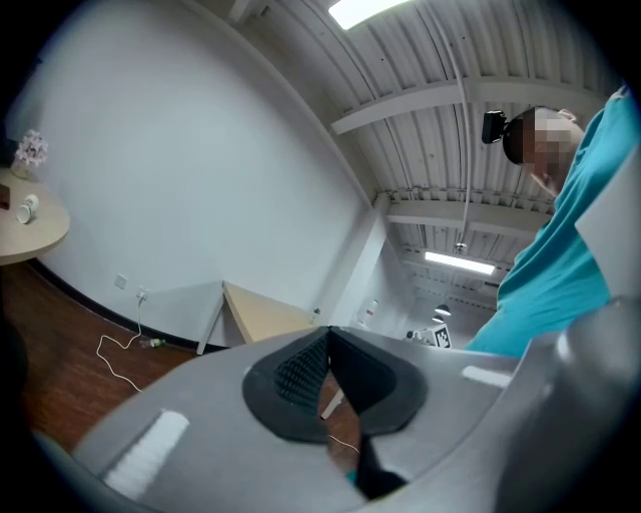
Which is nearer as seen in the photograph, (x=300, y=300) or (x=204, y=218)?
(x=204, y=218)

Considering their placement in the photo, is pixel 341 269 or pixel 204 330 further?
pixel 341 269

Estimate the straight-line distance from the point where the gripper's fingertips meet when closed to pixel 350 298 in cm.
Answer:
194.4

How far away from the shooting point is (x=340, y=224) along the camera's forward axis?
6.229 ft

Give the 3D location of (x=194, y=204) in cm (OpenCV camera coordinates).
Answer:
(-85.8, -34.2, 81.2)

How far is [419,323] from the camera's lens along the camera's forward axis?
4.209m

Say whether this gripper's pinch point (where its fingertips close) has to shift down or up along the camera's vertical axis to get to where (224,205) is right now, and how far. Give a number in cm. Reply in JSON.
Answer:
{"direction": "up", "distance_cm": 41.5}

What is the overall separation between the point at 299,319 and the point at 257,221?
0.876 meters

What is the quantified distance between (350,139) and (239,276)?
1.985m

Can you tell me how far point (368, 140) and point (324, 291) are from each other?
2.037 m

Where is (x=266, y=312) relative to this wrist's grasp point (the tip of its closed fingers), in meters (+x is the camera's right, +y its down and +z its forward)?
(-0.380, 0.324, 0.834)

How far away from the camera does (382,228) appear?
2.285m

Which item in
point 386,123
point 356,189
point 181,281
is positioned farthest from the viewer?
point 356,189

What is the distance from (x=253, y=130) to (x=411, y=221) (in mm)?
2288

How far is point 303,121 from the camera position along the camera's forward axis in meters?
1.250

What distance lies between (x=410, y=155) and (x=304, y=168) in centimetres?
131.6

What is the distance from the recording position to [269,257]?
1.309 metres

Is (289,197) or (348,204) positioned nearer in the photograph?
(289,197)

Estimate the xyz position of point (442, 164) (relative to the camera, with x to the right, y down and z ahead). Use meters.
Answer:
(1.423, -1.085, 1.362)

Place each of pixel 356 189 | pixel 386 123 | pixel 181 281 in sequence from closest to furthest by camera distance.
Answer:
pixel 181 281
pixel 386 123
pixel 356 189

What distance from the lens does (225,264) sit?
1.054 m

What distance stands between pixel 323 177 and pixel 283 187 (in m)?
0.531

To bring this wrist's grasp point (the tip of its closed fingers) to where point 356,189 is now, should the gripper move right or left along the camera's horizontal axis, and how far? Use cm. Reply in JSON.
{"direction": "right", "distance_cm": 46.8}

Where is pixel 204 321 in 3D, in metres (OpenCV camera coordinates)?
(-0.968, 0.539, 1.005)

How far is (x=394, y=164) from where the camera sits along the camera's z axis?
5.799 ft

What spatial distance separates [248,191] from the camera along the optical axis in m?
1.055

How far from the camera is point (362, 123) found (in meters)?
1.194
